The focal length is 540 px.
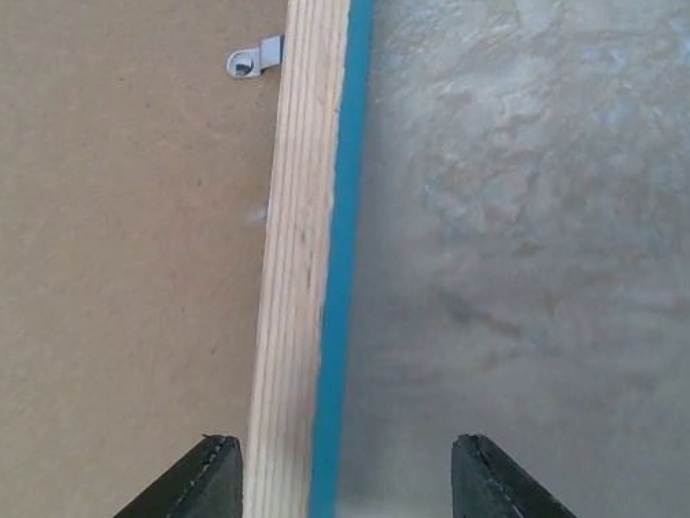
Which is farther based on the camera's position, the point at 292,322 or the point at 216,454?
the point at 292,322

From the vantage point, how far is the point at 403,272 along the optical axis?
0.420 feet

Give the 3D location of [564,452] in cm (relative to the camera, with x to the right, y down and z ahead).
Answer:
(4.7, 4.2, 11.3)

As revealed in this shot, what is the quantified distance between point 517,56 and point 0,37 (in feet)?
0.515

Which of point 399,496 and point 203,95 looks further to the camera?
point 203,95

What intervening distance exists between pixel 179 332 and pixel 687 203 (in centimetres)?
12.4

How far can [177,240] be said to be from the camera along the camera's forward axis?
144mm

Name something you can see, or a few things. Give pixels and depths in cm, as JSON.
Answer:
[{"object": "stone-patterned table", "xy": [563, 229], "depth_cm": 12.1}]

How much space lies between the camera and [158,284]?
14.3 centimetres

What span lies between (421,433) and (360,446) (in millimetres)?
15

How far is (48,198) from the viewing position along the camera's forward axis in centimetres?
15.5

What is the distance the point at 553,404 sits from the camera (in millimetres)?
115

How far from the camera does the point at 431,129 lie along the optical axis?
0.132 meters

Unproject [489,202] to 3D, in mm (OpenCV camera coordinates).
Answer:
(34, -13, 126)

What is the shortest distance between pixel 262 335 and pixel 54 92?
103mm

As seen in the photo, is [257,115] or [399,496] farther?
[257,115]

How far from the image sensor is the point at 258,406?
12.0 cm

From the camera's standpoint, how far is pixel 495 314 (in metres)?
0.121
